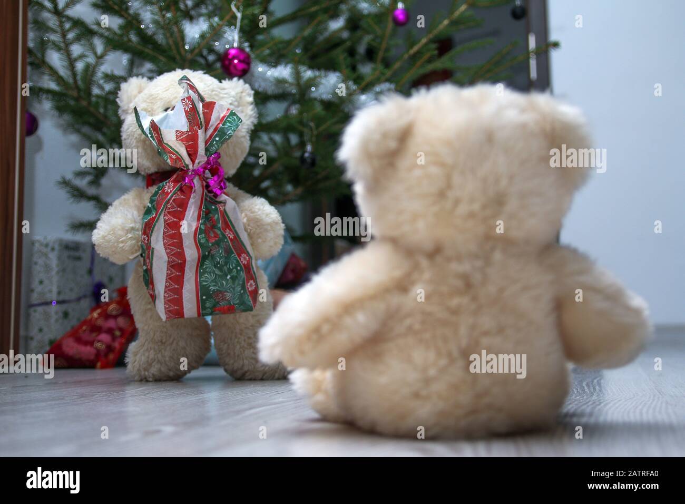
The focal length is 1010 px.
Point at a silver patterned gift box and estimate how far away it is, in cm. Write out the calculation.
Location: (64, 287)
Edges: (27, 351), (89, 242)
Size in the image = sqrt((89 - 27)^2 + (351 - 242)^2) = 125 px
Actual size: about 18.6 cm
Depth = focal length * actual size / size in the image = 1010 * 18.6 / 125 = 150.3 cm
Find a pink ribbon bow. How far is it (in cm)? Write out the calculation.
Location: (209, 175)
Edges: (193, 168), (225, 184)
Size in the image = sqrt((225 - 193)^2 + (184 - 168)^2) = 36 px
Actual size: about 3.6 cm
Depth = focal length * actual size / size in the image = 1010 * 3.6 / 36 = 101.0 cm
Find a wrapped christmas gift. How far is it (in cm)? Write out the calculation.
Location: (196, 215)
Edges: (185, 77), (202, 314)
Size in the image = sqrt((202 - 185)^2 + (314 - 77)^2) = 238 px
Actual size: about 23.6 cm
Depth = focal length * actual size / size in the image = 1010 * 23.6 / 238 = 100.2 cm
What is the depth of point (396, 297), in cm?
66.1
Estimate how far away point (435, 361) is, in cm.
65.4
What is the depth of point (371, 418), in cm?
67.4
